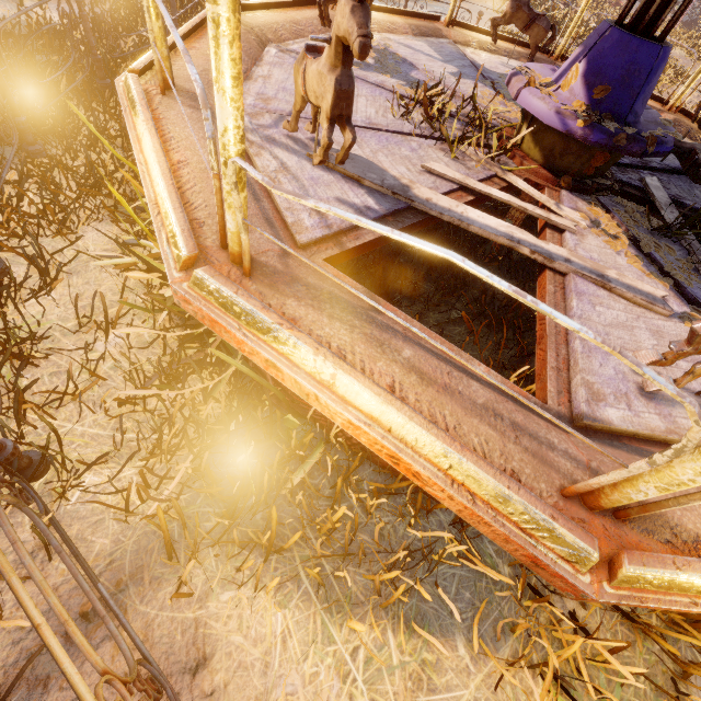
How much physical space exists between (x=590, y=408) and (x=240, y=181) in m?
1.97

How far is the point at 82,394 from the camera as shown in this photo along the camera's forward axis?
9.39ft

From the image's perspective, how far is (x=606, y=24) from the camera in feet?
9.39

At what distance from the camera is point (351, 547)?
2.26m

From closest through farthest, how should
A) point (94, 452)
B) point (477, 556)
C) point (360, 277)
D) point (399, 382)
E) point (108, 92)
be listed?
1. point (399, 382)
2. point (477, 556)
3. point (94, 452)
4. point (360, 277)
5. point (108, 92)

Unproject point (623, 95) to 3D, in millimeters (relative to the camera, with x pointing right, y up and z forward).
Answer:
(2283, 2127, 2928)

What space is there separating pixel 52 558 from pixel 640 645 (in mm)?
3439

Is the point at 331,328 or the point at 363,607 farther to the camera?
the point at 363,607

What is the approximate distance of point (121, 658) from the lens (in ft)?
5.93

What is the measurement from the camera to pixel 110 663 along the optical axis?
5.86 feet

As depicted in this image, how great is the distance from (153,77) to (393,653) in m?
4.20

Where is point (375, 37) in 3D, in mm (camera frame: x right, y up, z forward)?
(324, 4112, 4609)

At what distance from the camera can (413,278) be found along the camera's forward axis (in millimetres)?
4477

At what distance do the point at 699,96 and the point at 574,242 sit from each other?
17.7m

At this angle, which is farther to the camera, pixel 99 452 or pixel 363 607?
pixel 99 452

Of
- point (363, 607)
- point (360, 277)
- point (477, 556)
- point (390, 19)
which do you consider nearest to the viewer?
point (363, 607)

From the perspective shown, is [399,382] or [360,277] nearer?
[399,382]

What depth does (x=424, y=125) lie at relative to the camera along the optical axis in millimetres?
3479

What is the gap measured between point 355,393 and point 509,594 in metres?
1.64

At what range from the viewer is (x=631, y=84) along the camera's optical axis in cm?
288

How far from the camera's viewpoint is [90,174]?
4.32m

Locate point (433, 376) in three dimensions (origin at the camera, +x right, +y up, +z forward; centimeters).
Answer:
(38, -12, 162)

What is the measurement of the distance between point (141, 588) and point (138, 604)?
0.08 metres
